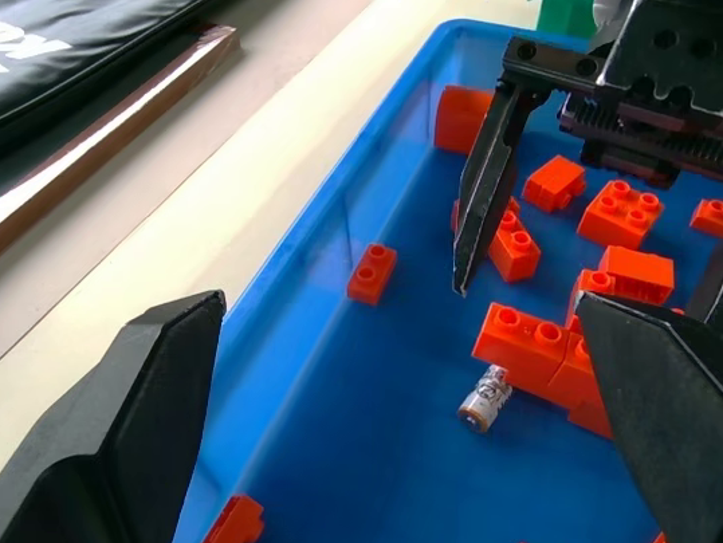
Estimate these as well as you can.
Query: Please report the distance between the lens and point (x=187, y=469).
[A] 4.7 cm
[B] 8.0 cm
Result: B
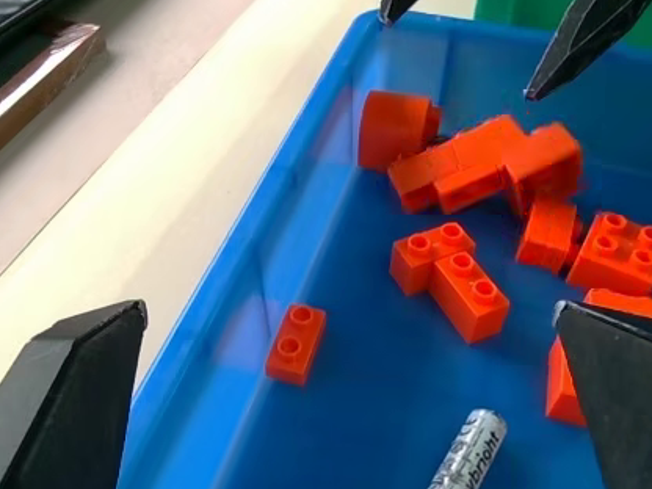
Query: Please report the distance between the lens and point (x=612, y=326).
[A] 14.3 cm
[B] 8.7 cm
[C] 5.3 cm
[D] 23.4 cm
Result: B
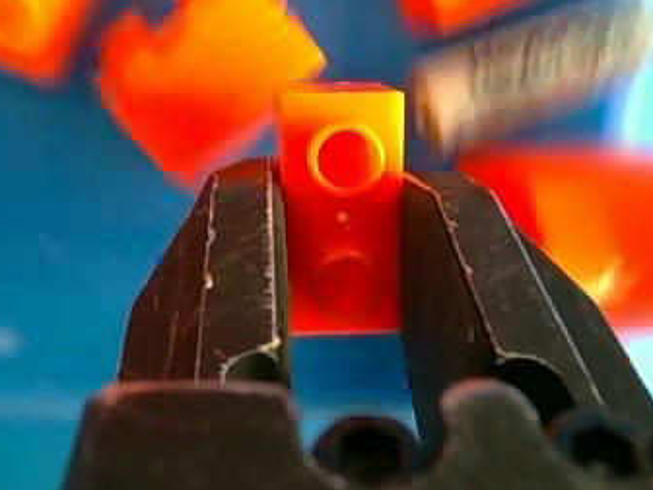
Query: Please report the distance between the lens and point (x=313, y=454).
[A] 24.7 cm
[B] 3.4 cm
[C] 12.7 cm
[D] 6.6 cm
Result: D
